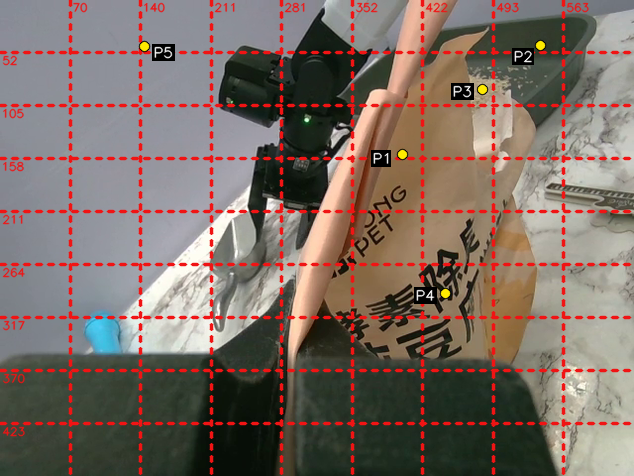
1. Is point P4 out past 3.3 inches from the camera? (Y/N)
Y.
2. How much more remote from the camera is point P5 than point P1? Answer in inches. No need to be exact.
18
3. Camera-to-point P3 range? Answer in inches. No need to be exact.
24
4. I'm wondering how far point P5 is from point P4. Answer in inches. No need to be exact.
25
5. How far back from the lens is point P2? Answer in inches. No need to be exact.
22
